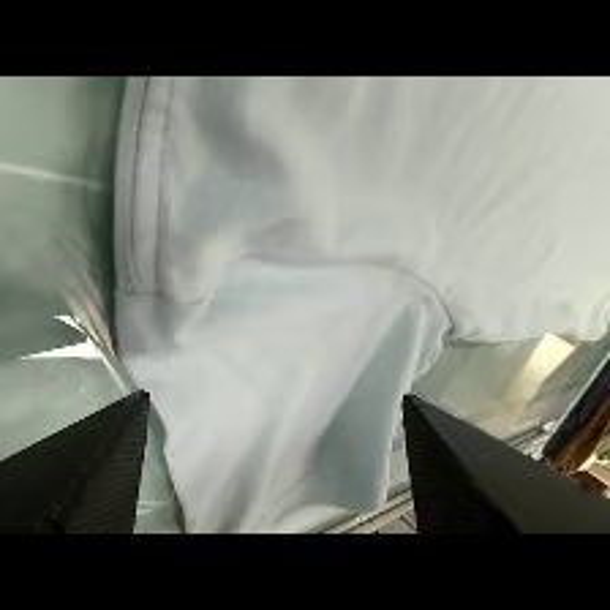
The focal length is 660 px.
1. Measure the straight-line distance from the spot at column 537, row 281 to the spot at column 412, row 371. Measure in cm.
14.8 cm
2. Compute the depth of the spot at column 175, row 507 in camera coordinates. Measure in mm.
255 mm
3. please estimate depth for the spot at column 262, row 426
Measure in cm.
26.9 cm
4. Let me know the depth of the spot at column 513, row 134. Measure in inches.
11.3 in
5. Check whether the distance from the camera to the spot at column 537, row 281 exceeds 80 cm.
no
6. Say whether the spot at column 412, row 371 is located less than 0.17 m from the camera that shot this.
no
